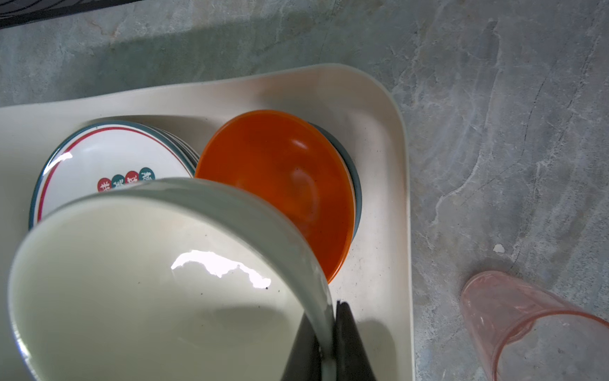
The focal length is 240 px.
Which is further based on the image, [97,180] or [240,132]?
[97,180]

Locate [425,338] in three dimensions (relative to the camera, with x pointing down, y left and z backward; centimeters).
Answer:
(12.4, -11.0, -20.8)

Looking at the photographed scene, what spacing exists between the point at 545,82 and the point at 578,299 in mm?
168

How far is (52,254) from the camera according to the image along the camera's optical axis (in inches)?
3.73

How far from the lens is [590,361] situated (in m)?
0.113

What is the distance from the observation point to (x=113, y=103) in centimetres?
19.4

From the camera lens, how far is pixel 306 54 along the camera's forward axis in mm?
222

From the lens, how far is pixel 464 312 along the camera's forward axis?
0.185 m

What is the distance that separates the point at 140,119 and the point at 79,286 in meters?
0.168

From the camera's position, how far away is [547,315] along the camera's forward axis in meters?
0.118

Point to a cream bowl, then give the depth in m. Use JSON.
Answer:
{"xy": [144, 282], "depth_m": 0.122}

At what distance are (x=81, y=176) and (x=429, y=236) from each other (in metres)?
0.337

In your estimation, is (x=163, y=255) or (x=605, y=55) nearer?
(x=163, y=255)

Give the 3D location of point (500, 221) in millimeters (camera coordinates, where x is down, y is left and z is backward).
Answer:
(25, -167, -186)

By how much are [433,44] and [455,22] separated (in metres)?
0.023

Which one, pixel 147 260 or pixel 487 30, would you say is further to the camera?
pixel 487 30

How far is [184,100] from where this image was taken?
0.191 meters

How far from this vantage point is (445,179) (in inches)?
7.71
